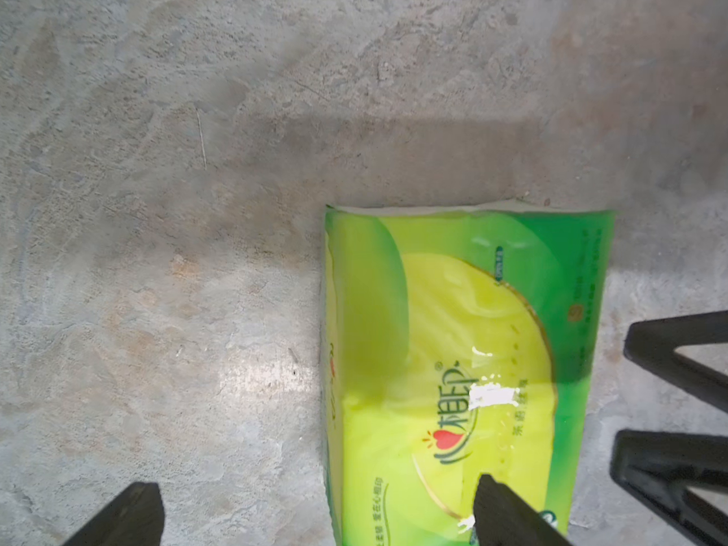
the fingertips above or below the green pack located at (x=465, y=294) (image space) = below
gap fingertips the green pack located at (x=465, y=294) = 0.071 m
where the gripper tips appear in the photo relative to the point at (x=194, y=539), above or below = above
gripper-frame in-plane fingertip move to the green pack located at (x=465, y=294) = right by 0.047 m, then up by 0.029 m
